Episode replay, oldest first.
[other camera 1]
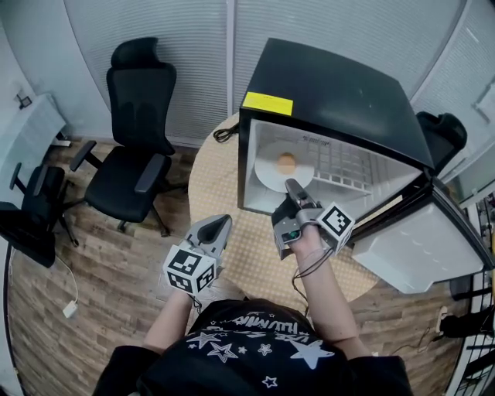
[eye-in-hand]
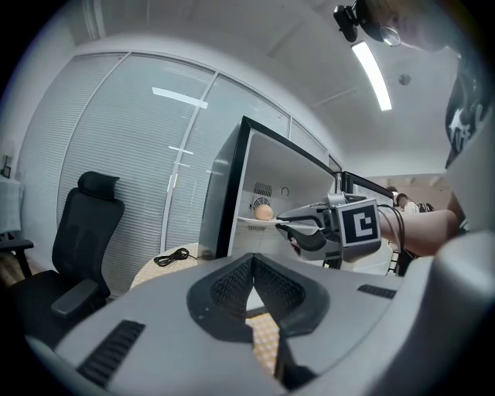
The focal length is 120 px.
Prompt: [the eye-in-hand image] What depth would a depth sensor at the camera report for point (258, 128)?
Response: 23.2 centimetres

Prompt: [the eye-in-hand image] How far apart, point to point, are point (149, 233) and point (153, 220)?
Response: 10.8 centimetres

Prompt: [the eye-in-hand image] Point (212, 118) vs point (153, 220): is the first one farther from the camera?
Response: yes

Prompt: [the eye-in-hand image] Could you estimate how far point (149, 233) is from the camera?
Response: 70.2 centimetres

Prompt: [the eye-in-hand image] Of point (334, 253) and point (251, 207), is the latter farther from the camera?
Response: yes

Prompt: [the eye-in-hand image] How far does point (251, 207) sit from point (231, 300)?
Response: 39.3 centimetres

